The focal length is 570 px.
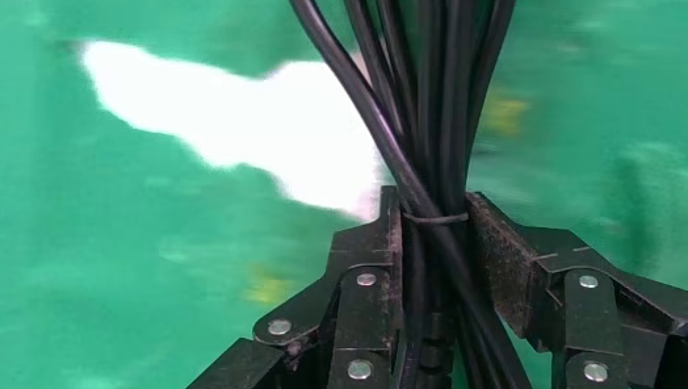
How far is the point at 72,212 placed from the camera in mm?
192

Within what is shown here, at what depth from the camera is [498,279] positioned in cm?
14.0

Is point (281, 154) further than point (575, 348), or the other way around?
point (281, 154)

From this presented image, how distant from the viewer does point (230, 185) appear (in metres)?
0.177

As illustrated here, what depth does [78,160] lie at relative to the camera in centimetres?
19.0

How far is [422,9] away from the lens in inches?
5.66

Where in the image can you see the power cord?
(423, 50)

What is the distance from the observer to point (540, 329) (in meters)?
0.121

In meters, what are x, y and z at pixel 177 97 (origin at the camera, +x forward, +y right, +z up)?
(0.178, -0.049, 0.029)

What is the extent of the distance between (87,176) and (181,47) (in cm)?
5.2

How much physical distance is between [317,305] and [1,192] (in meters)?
0.137

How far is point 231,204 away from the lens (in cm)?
17.8

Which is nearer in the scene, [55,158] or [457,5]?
[457,5]

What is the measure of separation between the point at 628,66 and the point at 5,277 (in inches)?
8.09

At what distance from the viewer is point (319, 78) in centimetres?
16.7

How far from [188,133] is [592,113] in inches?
4.64

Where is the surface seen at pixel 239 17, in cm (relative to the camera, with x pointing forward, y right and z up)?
(17.1, -3.0, 5.1)
